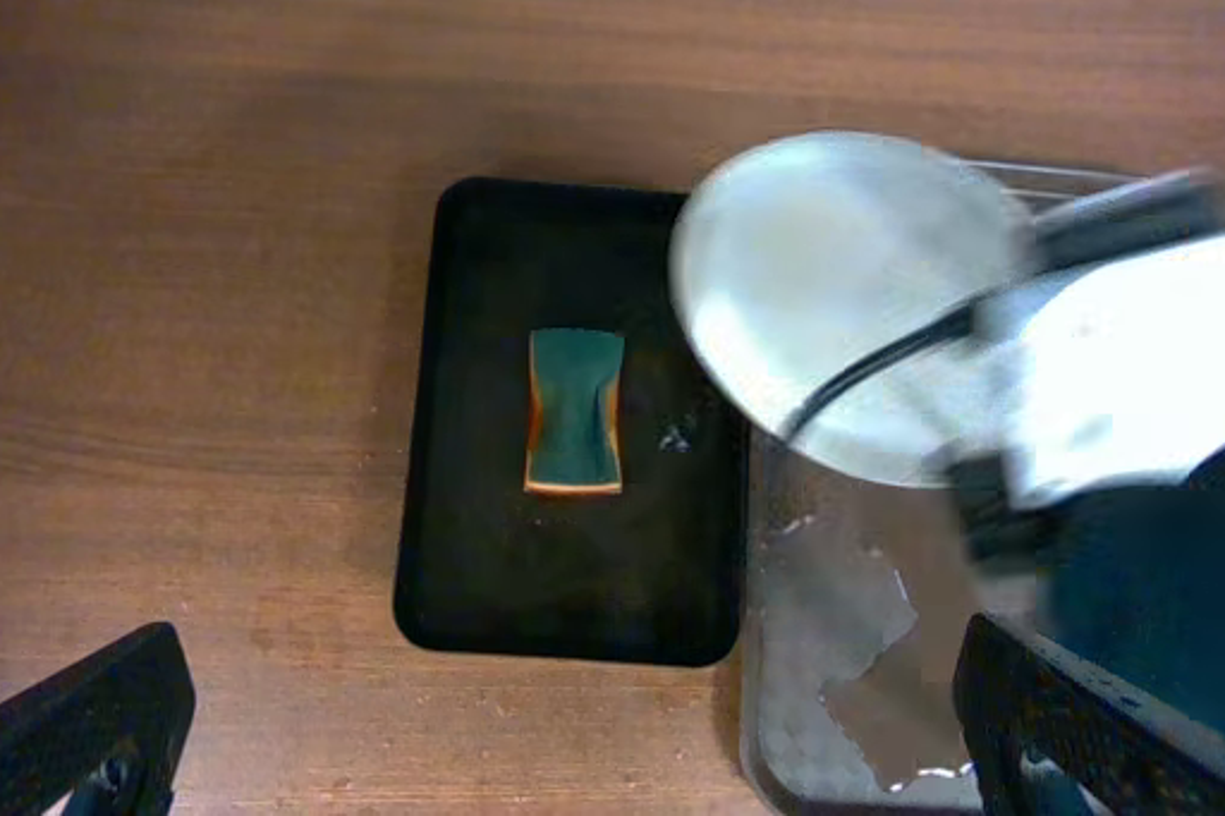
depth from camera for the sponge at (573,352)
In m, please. That's 0.459 m.
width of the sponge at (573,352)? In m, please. About 0.049 m across.
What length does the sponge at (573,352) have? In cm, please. 9.7 cm, roughly.
